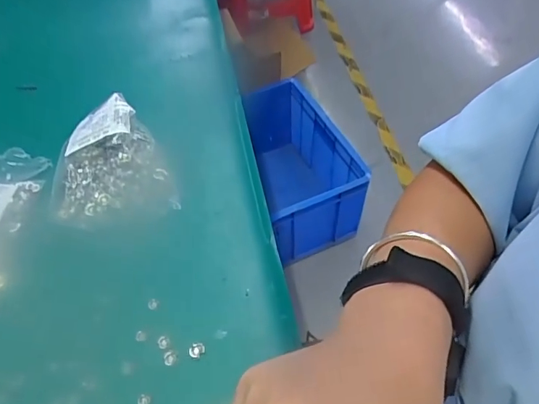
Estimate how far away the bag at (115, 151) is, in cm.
36.4
